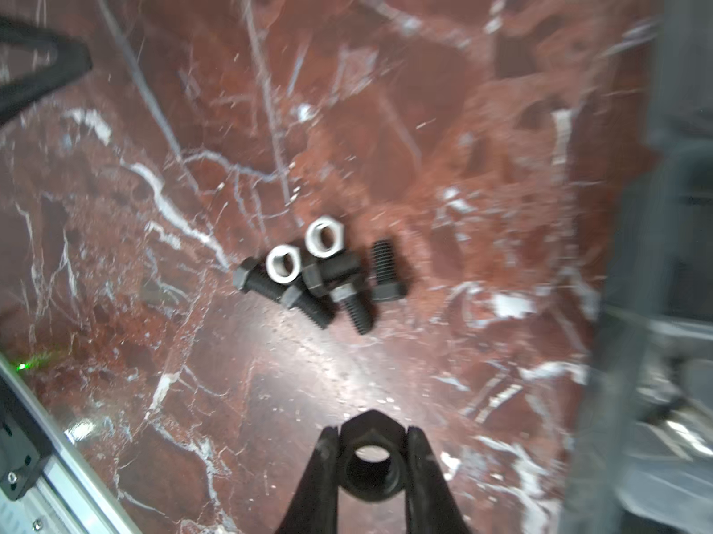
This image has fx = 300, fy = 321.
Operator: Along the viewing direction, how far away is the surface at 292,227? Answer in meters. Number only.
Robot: 0.210
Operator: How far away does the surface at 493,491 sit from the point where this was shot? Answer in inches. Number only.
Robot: 7.1
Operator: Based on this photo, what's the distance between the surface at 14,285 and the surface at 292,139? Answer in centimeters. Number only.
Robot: 30.7
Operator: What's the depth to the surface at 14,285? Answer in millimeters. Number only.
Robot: 295
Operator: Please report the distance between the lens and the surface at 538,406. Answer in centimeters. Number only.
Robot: 17.0
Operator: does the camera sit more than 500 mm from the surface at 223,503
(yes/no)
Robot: No
